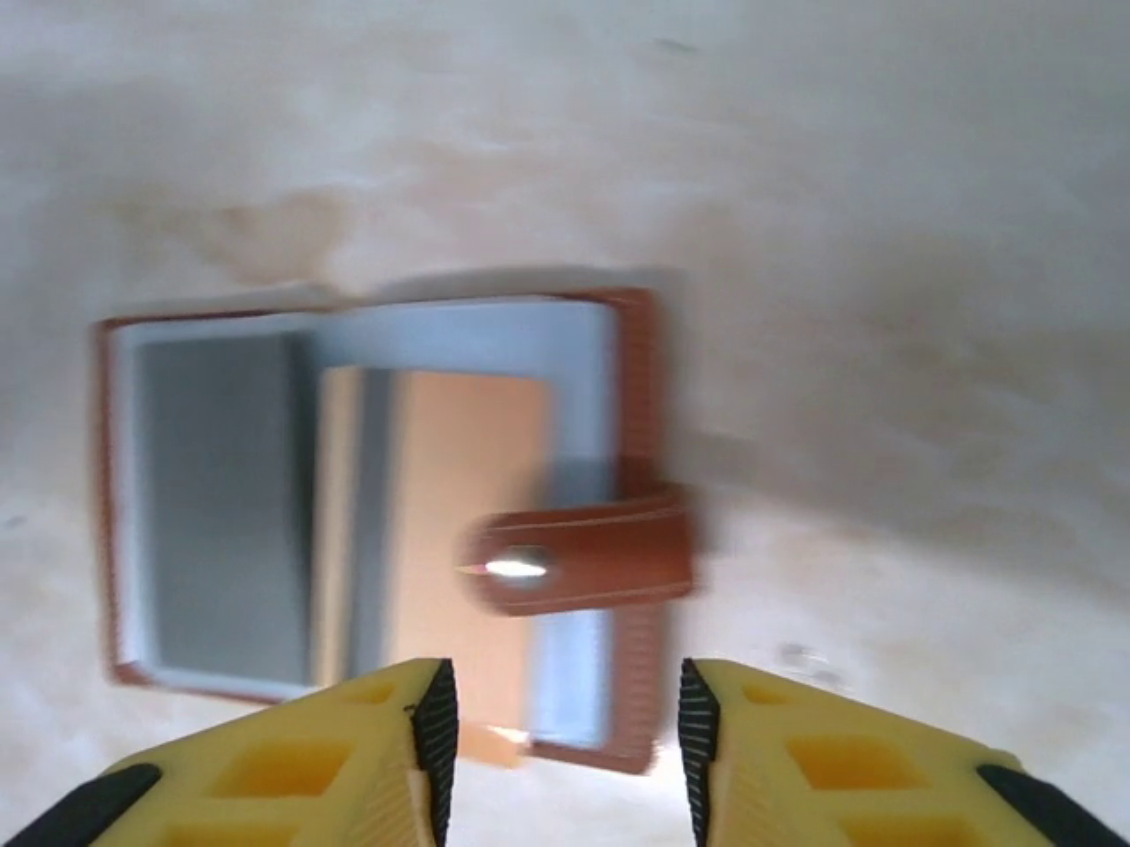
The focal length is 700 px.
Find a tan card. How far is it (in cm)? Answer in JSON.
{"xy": [468, 431], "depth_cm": 15.3}
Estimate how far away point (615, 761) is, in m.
0.153
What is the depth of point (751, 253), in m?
0.147
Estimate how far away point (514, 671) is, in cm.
15.1
